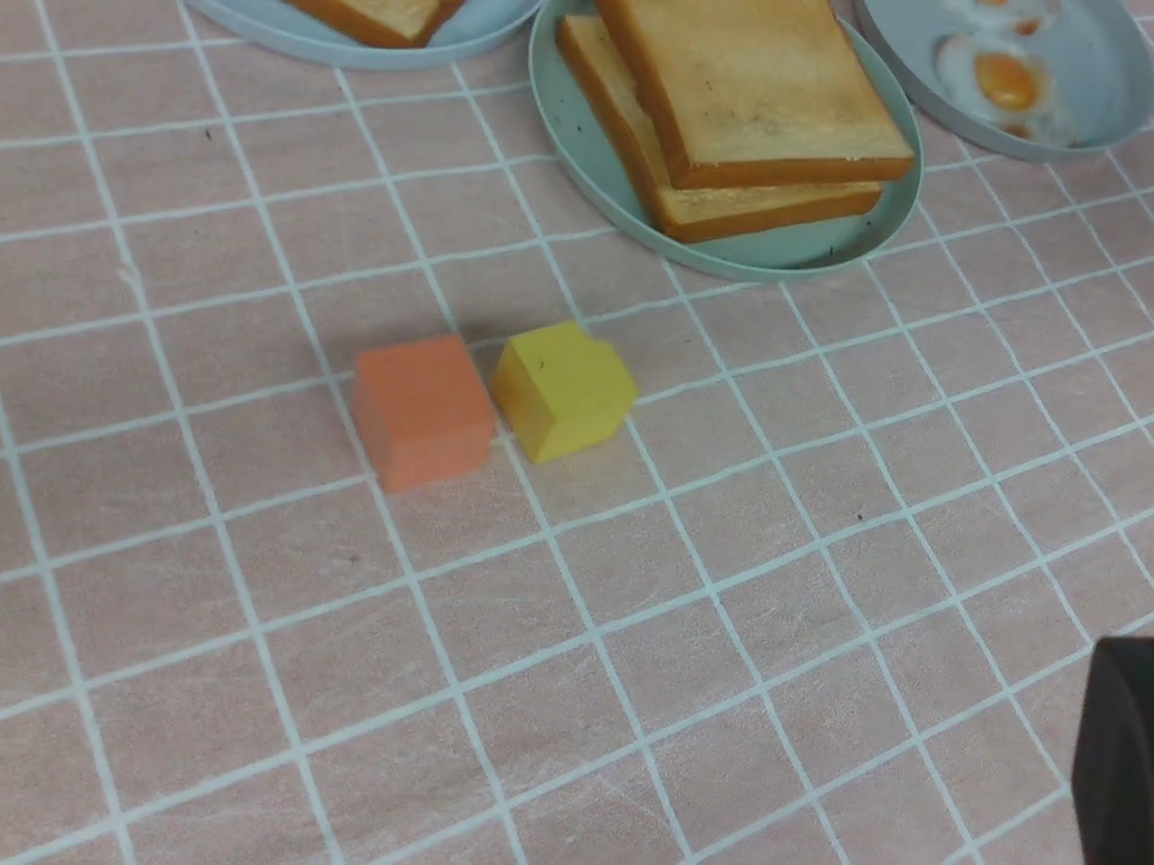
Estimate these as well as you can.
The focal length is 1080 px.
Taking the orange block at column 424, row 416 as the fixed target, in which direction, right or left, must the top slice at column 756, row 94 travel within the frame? left
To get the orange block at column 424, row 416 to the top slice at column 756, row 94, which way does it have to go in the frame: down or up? up
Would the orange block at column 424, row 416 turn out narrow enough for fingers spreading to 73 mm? yes
